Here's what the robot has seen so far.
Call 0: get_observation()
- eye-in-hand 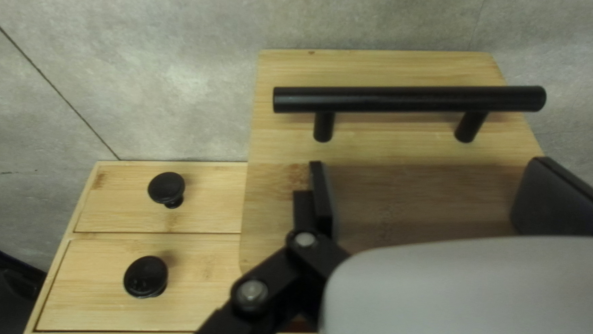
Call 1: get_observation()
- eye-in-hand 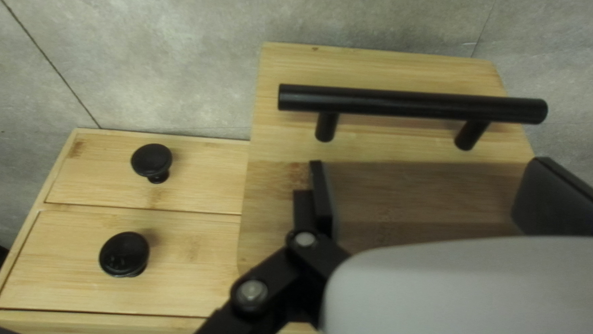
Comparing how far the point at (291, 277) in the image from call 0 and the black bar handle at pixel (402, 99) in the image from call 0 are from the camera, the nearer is the point at (291, 277) in the image from call 0.
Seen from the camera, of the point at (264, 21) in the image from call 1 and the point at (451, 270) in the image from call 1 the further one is the point at (264, 21) in the image from call 1.
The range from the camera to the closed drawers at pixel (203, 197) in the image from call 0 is 0.325 m.
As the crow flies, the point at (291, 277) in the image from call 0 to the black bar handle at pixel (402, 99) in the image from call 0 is 0.104 m.
